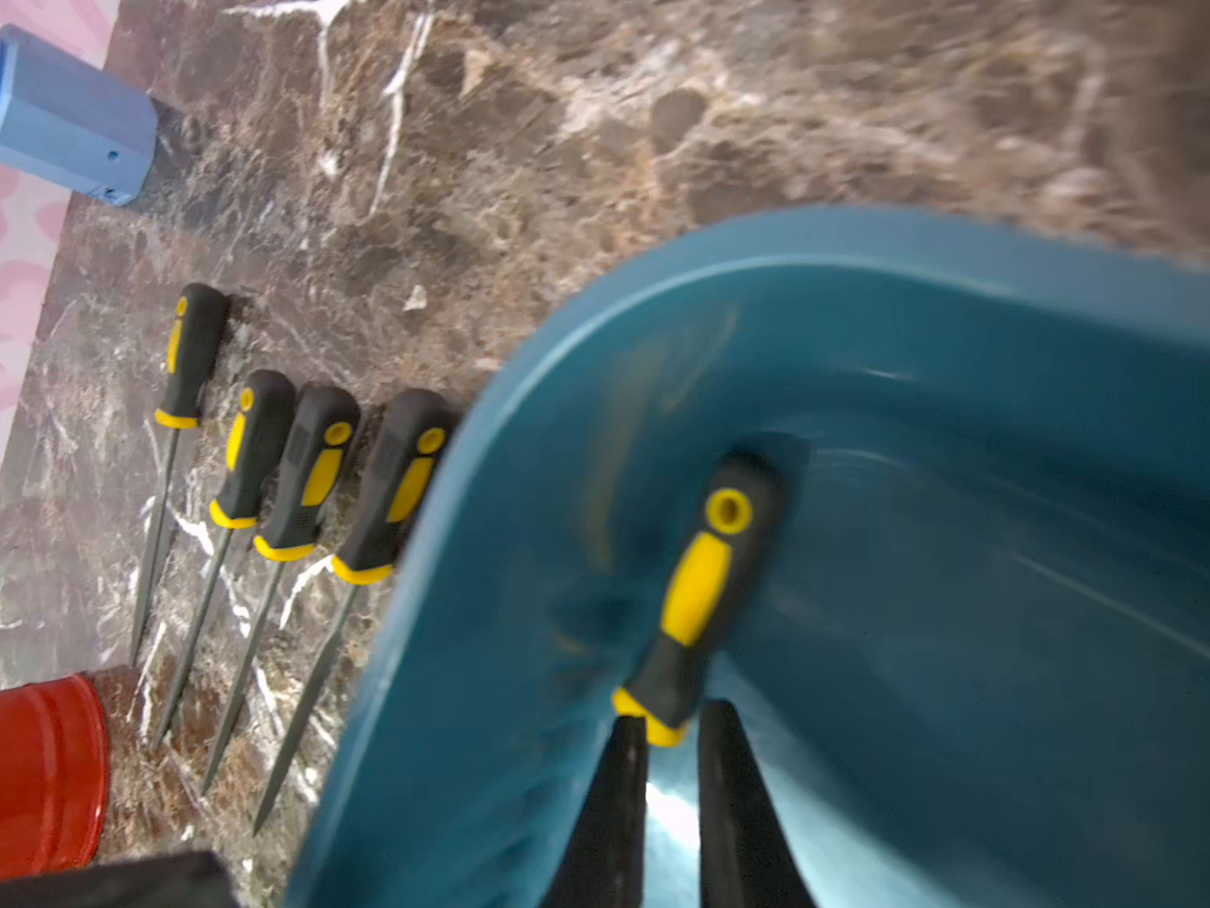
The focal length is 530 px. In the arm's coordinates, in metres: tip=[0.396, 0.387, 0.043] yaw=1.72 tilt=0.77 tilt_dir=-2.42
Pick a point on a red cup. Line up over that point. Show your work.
Red cup: pixel (44, 726)
Going straight down, the gripper lands at: (730, 710)
Offset right in the image: about -0.335 m
Offset up in the image: about -0.051 m
Image right, in the arm's axes = (cos(yaw), sin(yaw)) = (cos(1.72), sin(1.72)) = (-0.149, 0.989)
Image up, in the arm's axes = (-sin(yaw), cos(yaw)) = (-0.989, -0.149)
Move = offset right * image right + offset up * image up = -0.335 * (-0.149, 0.989) + (-0.051) * (-0.989, -0.149) = (0.100, -0.324) m
Goal = tip + move = (0.396, 0.387) + (0.100, -0.324) = (0.496, 0.063) m
Distance to move = sqrt(0.100^2 + (-0.324)^2) = 0.339 m
Lined up already (within 0.02 m)? 0.339 >= 0.02, so no
